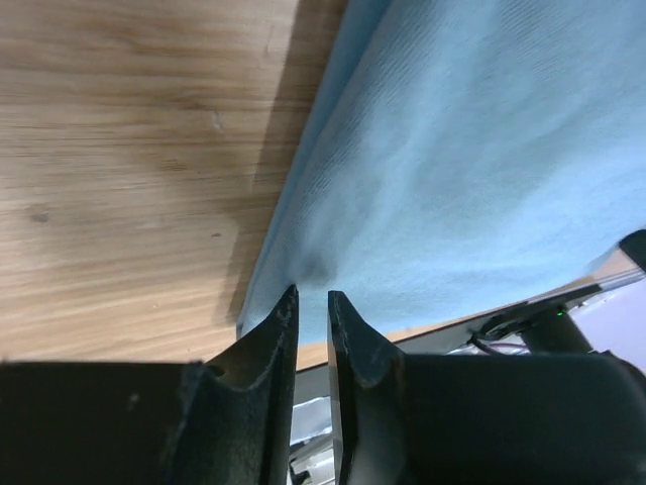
Operator: Within 4 centimeters, is the end effector aimed at the blue cloth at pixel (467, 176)? Reply YES or NO.
Robot: NO
